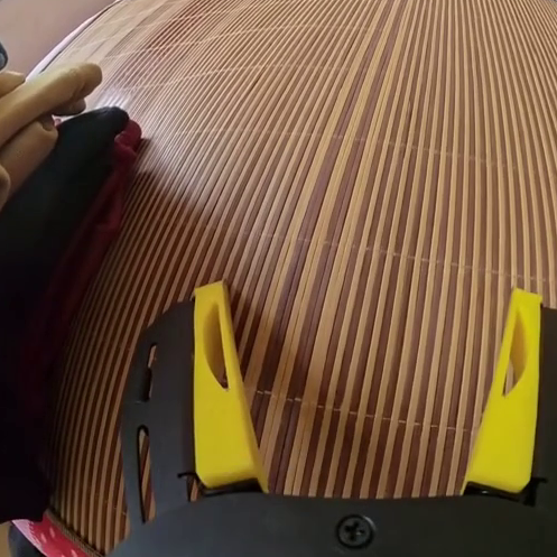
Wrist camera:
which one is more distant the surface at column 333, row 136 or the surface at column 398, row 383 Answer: It would be the surface at column 333, row 136.
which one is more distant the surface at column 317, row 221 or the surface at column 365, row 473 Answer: It would be the surface at column 317, row 221.
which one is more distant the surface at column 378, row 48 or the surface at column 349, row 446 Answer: It would be the surface at column 378, row 48.
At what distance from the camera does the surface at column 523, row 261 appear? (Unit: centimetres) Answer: It's 14.3 centimeters away.
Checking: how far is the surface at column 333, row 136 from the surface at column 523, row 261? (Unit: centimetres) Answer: Just about 15.3 centimeters.
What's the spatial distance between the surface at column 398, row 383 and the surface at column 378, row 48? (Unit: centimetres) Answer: I'd say 29.5 centimeters.
